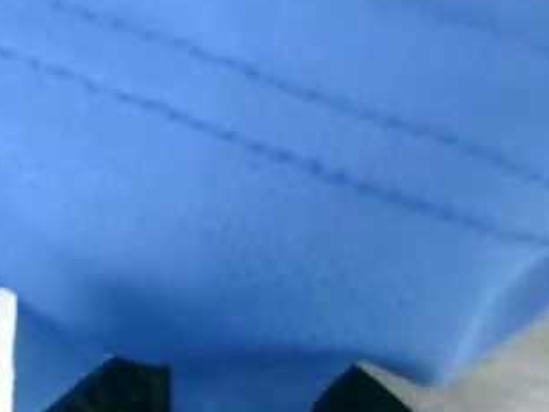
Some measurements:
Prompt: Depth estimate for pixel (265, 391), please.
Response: roughly 0.116 m

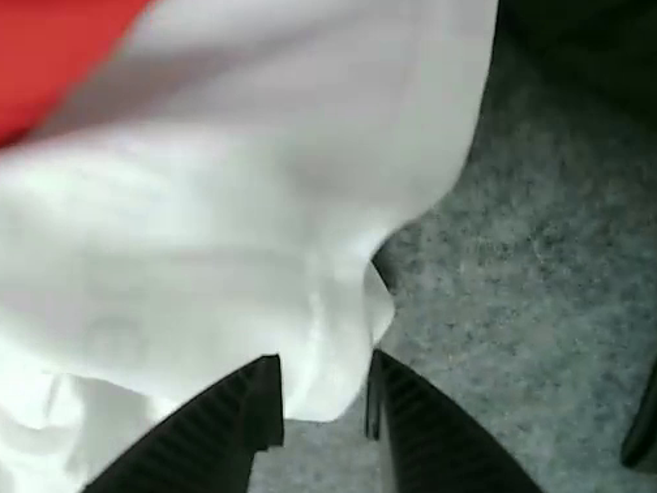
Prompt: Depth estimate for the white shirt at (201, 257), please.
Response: roughly 0.135 m

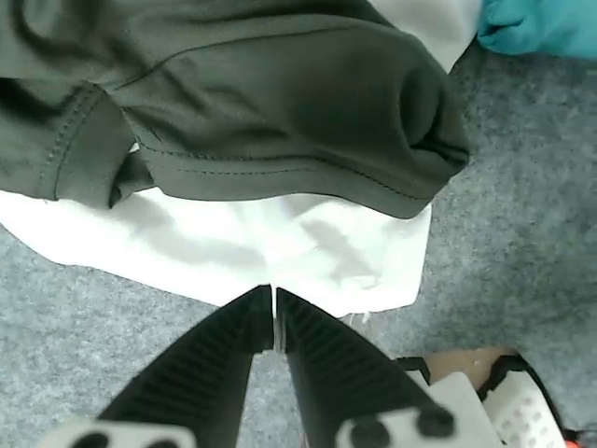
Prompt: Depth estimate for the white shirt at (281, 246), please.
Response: roughly 0.166 m

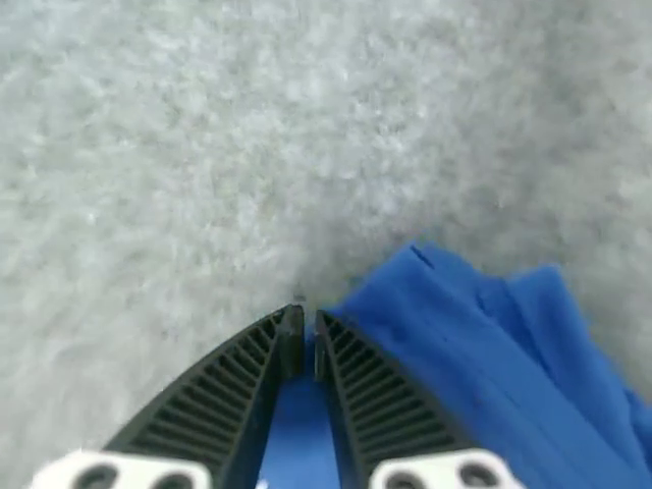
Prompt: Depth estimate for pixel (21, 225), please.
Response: roughly 0.131 m

